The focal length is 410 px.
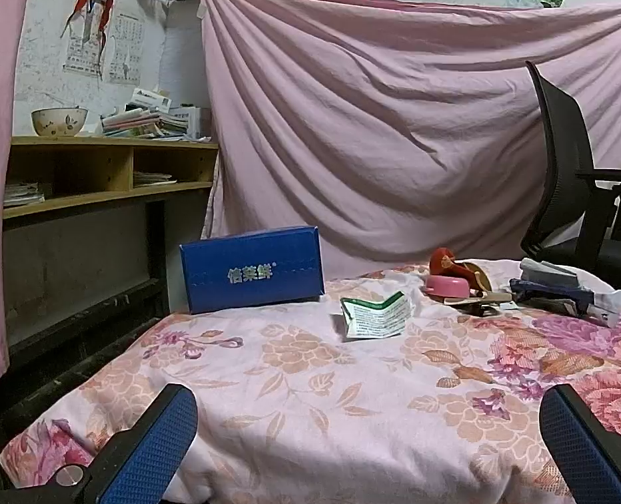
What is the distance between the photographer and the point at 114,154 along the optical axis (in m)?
0.98

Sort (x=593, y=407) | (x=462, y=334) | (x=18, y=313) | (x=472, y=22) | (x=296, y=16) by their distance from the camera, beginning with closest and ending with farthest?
(x=593, y=407), (x=462, y=334), (x=18, y=313), (x=472, y=22), (x=296, y=16)

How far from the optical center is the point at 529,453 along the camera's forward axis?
202 mm

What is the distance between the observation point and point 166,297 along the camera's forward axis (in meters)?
1.69

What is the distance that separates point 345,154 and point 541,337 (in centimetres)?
107.5

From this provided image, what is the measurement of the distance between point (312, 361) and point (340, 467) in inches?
4.06

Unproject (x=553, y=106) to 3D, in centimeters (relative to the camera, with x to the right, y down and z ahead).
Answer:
(62.3, -39.6, 89.0)

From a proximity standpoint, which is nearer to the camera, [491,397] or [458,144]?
[491,397]

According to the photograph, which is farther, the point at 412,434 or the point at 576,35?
the point at 576,35

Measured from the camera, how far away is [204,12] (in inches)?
51.80

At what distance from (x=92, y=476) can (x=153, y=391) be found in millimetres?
232

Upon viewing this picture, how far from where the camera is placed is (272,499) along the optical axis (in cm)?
23.7

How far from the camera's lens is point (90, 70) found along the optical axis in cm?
115.7

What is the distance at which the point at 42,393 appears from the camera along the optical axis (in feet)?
3.37

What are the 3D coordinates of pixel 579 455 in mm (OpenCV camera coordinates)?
(62, 48, 72)

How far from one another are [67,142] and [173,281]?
1.00 meters

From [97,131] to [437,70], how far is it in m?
1.18

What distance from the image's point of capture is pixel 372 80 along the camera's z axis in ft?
4.17

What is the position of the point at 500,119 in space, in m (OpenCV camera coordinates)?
(0.611, -0.447, 1.195)

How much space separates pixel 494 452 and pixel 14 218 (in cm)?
84.3

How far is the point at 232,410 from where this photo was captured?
0.868 ft

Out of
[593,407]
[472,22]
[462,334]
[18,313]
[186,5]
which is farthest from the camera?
[186,5]

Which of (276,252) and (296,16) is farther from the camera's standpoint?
(296,16)
